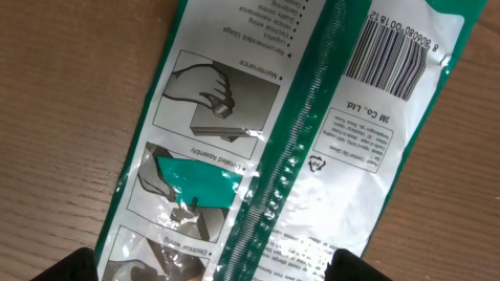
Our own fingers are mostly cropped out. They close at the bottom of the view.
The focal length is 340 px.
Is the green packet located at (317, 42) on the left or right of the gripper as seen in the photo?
Right.
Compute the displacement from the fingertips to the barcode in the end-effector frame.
0.083 m right, then 0.038 m up, then 0.087 m forward.
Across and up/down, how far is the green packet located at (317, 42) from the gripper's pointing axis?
0.050 m right, then 0.047 m up.
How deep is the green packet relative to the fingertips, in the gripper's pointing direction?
About 0.090 m.
